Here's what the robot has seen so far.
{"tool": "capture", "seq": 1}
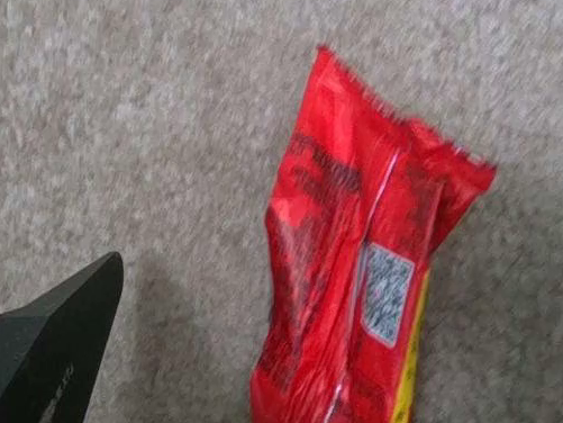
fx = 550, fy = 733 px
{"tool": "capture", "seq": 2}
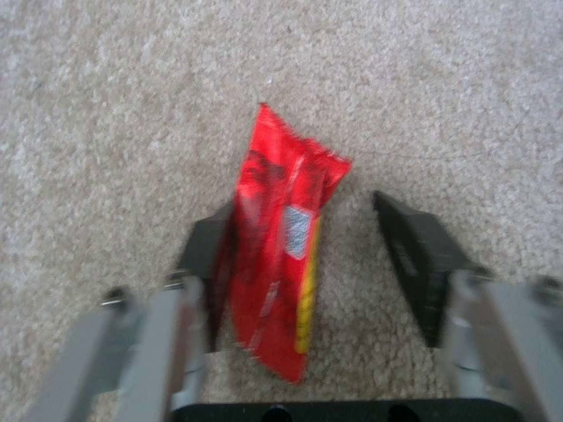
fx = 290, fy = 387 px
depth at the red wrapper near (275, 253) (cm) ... 11
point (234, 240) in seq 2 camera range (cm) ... 11
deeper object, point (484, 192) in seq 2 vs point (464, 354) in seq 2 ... point (484, 192) in seq 2
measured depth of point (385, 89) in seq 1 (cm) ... 13
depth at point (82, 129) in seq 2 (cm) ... 13
